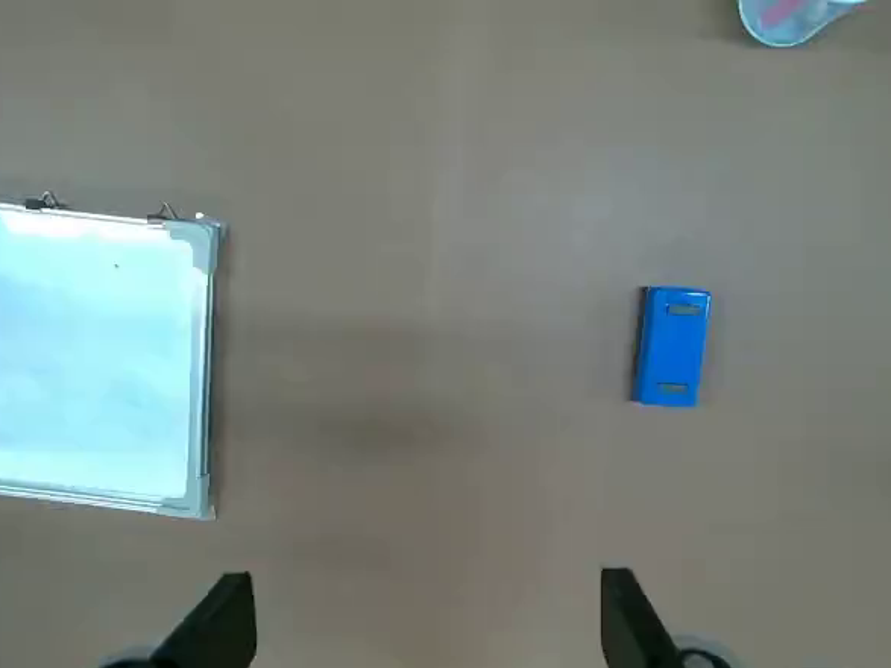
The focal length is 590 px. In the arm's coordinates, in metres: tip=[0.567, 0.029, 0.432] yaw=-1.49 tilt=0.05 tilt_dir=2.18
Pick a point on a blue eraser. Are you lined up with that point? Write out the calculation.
Blue eraser: pixel (677, 311)
Going straight down, the gripper lands at: (477, 361)
Gap right in the image: about 0.182 m
Gap up in the image: about 0.050 m
Image right, in the arm's axes = (cos(yaw), sin(yaw)) = (cos(-1.49), sin(-1.49)) = (0.081, -0.997)
Image up, in the arm's axes = (-sin(yaw), cos(yaw)) = (0.997, 0.081)
Move = gap right * image right + gap up * image up = 0.182 * (0.081, -0.997) + 0.050 * (0.997, 0.081) = (0.065, -0.177) m
Goal = tip + move = (0.567, 0.029) + (0.065, -0.177) = (0.632, -0.148) m
Length of the move = sqrt(0.065^2 + (-0.177)^2) = 0.189 m
Lined up (within 0.02 m)? 0.189 >= 0.02, so no
